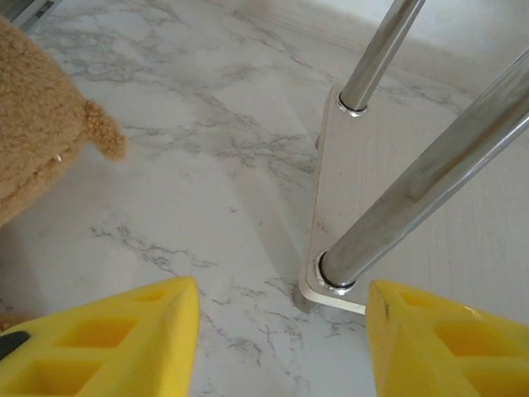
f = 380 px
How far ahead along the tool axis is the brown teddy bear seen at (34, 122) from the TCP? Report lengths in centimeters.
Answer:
It's 14.4 cm.
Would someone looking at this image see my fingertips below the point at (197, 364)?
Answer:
No.
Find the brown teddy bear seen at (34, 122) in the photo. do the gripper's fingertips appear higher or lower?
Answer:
In the photo, the gripper's fingertips appear lower than the brown teddy bear seen at (34, 122).
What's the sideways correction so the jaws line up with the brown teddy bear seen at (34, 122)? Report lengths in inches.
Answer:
6.0 in to the left, roughly.
